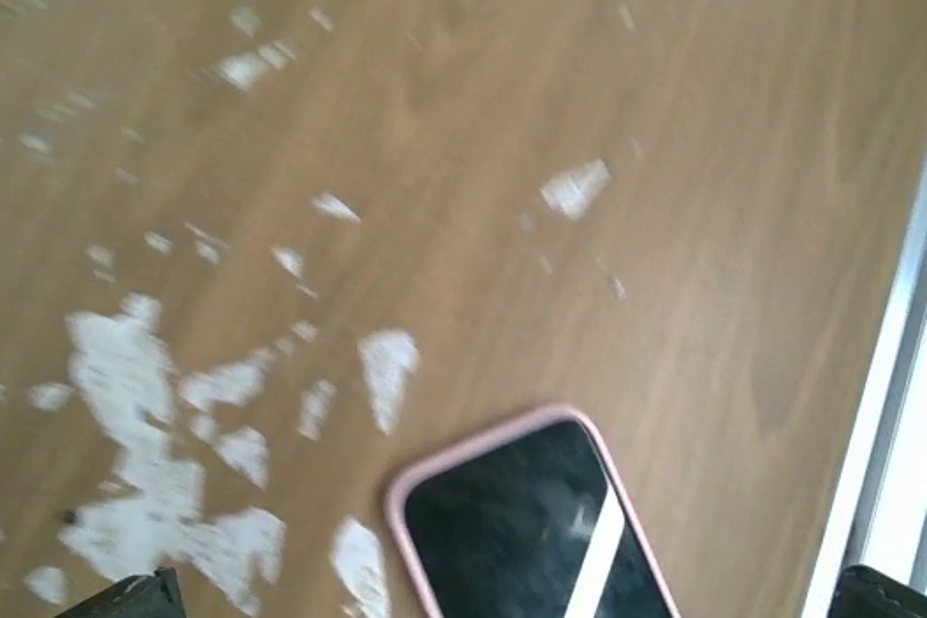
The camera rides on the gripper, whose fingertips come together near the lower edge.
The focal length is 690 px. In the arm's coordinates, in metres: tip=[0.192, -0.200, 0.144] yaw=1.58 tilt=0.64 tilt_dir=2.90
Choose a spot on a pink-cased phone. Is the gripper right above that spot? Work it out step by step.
Pink-cased phone: pixel (539, 419)
Where the gripper would land: (427, 541)
Offset right in the image: about 0.037 m
Offset up in the image: about 0.039 m
Image right, in the arm's axes = (cos(yaw), sin(yaw)) = (cos(1.58), sin(1.58)) = (-0.009, 1.000)
Image up, in the arm's axes = (-sin(yaw), cos(yaw)) = (-1.000, -0.009)
Move = offset right * image right + offset up * image up = 0.037 * (-0.009, 1.000) + 0.039 * (-1.000, -0.009) = (-0.039, 0.037) m
New position = tip + move = (0.192, -0.200) + (-0.039, 0.037) = (0.153, -0.163) m
Length of the move = sqrt((-0.039)^2 + 0.037^2) = 0.054 m
Lined up (within 0.02 m)? 0.054 >= 0.02, so no
